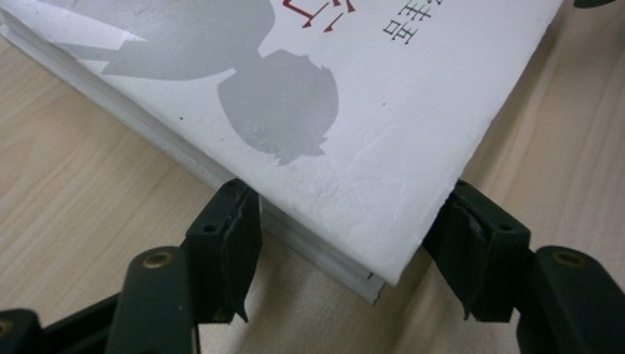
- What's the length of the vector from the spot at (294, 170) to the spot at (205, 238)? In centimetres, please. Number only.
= 2.3
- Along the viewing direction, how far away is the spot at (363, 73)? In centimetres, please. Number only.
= 8.1
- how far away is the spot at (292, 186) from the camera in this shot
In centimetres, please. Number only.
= 6.9
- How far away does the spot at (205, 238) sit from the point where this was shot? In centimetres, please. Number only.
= 6.4
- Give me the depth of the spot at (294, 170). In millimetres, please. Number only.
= 70
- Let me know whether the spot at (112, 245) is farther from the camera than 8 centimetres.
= yes
